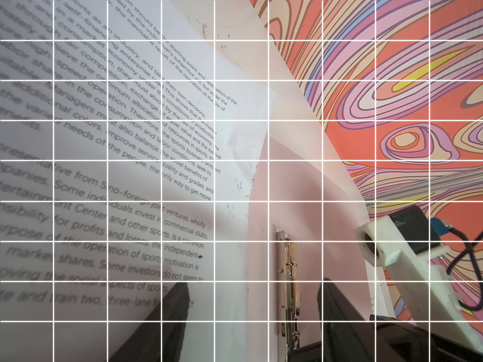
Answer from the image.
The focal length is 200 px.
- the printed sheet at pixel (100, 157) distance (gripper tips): 89 mm
